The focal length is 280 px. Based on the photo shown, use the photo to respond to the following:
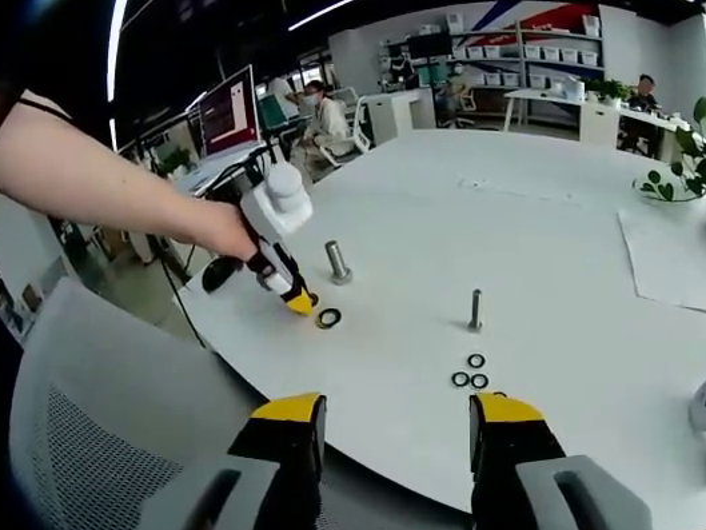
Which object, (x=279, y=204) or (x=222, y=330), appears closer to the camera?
(x=279, y=204)

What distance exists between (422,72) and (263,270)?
15.560 feet

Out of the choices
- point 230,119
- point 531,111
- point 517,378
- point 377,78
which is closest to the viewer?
point 517,378

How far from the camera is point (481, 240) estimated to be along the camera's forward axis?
42.6cm

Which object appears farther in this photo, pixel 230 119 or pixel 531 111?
pixel 531 111

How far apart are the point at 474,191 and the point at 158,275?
3.46m

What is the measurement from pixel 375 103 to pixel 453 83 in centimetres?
169.4

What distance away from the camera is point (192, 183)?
2.280ft

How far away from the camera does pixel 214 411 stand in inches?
10.80

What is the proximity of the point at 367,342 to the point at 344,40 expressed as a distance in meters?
7.01

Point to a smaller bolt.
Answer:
(475, 310)

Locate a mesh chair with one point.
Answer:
[86, 450]

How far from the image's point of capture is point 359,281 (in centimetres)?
42.7

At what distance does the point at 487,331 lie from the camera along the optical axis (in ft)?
0.96

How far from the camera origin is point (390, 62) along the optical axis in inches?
179.22

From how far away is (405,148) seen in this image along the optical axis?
96.0 cm

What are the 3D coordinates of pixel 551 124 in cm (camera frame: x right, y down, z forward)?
(355.1, -266.3, 376.6)

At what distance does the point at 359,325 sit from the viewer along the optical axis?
1.172 ft

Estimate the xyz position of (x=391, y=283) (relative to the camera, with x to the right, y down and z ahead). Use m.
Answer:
(0.056, 0.027, 0.403)
